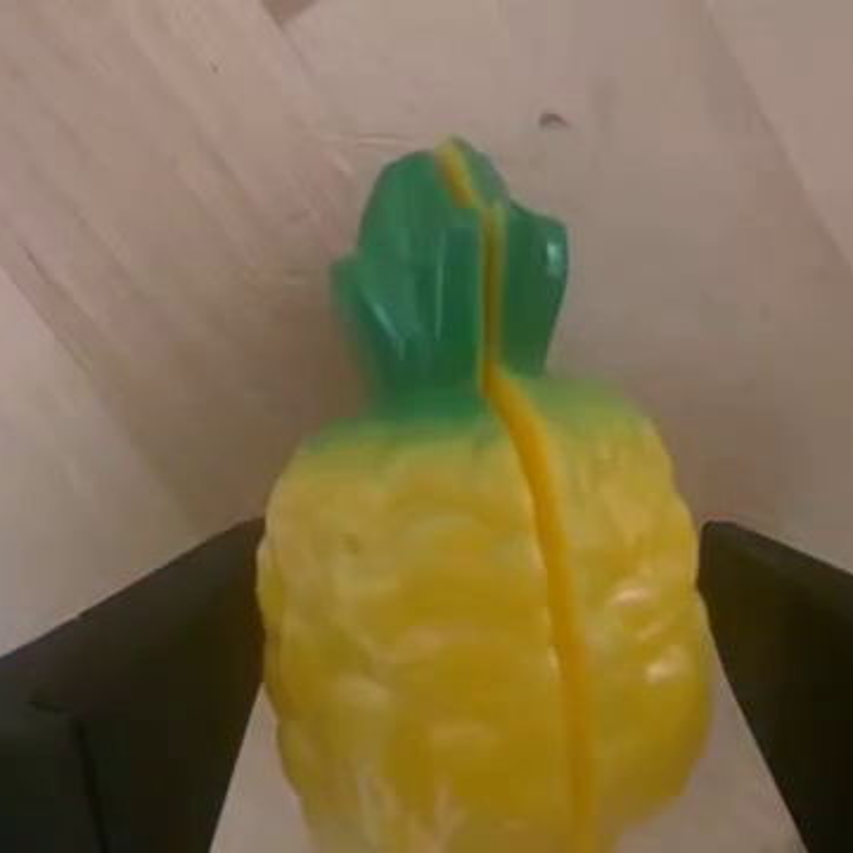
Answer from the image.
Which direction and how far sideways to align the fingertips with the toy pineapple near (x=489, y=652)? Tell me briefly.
For the toy pineapple: 0.5 centimetres to the left.
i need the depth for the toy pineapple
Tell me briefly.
That's 7.3 centimetres.
